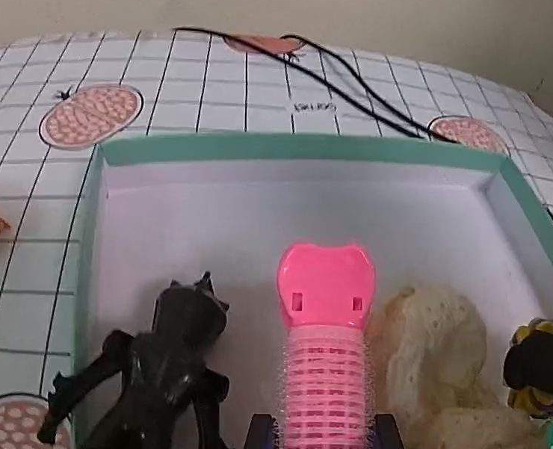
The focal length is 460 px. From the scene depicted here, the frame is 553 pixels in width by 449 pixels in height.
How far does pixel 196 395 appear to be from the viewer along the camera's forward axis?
13.6 cm

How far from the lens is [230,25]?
403mm

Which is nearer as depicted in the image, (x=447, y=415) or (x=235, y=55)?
(x=447, y=415)

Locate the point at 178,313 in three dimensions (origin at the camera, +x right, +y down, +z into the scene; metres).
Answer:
(-0.034, 0.029, 0.152)

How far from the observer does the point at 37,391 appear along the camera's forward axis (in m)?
0.154

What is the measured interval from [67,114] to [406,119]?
0.741 ft

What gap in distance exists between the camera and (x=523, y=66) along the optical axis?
42.6cm

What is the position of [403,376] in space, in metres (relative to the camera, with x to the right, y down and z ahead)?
(0.036, 0.042, 0.120)

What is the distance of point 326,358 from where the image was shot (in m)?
0.111

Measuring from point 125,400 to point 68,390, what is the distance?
1.8 centimetres

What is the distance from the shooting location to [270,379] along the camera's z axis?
16.9 cm

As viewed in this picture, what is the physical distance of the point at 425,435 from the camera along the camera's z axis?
110 mm

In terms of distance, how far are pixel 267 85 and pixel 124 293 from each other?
0.188 metres

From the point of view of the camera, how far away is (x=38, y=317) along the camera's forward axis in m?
0.176

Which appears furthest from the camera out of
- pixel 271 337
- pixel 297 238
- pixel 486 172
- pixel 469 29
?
pixel 469 29

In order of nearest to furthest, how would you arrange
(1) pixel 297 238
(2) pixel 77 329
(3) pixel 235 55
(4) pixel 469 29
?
(2) pixel 77 329
(1) pixel 297 238
(3) pixel 235 55
(4) pixel 469 29

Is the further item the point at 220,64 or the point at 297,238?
the point at 220,64

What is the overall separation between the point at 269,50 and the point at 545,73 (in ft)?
1.010

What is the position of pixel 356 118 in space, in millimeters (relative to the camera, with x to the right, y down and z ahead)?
(52, -73, 303)

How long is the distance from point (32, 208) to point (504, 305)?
9.76 inches

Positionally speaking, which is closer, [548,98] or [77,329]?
[77,329]

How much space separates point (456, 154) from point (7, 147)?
26.7 centimetres

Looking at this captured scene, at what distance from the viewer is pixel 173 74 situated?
310 mm
